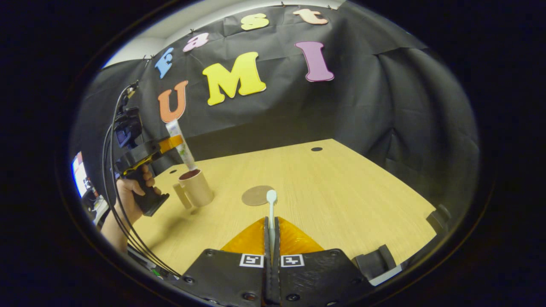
the desktop at [341, 192] vs the spot at [381, 132] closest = The desktop at [341, 192].
closer to camera (the spot at [299, 193] vs the spot at [310, 126]) = The spot at [299, 193].
sensor-to-cup at [196, 186] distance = 29.2 centimetres.
the spot at [302, 62] vs the coaster at [257, 195] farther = The spot at [302, 62].
